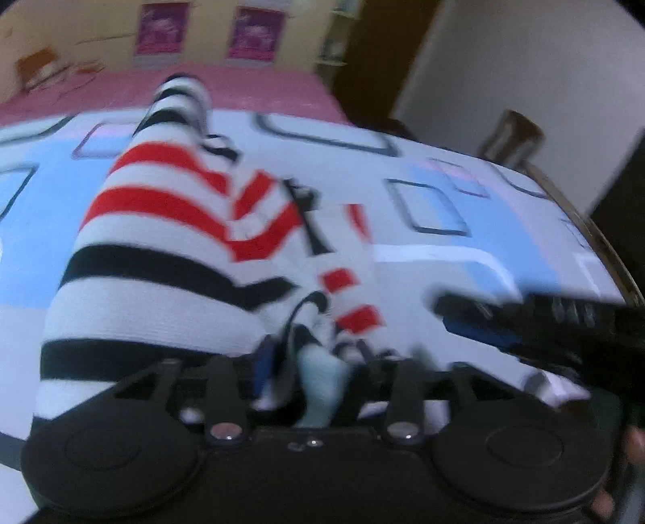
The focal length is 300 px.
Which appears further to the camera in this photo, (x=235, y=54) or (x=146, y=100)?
(x=235, y=54)

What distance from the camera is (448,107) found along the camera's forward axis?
91.92 inches

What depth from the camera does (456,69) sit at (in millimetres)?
2132

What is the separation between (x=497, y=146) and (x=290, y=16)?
1.888 meters

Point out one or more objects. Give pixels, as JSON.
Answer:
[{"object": "striped sweater", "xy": [161, 250]}]

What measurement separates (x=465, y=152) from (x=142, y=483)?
2.800 meters

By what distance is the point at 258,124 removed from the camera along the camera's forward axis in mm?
437

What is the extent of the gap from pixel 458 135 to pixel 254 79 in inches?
72.13

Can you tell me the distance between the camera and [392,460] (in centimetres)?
5.4

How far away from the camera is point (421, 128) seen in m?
2.729

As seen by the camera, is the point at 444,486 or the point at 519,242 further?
the point at 519,242

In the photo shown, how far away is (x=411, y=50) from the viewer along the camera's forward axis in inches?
93.81

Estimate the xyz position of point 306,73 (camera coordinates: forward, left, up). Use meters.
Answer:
(1.721, 0.057, 1.358)

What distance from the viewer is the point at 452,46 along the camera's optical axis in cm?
208.6

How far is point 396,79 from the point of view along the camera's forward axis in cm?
264.5

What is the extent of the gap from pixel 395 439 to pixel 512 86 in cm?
267.3

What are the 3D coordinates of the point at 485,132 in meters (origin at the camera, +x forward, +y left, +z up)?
(2.006, -1.399, 1.180)

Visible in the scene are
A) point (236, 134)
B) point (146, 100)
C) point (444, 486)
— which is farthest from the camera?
point (146, 100)
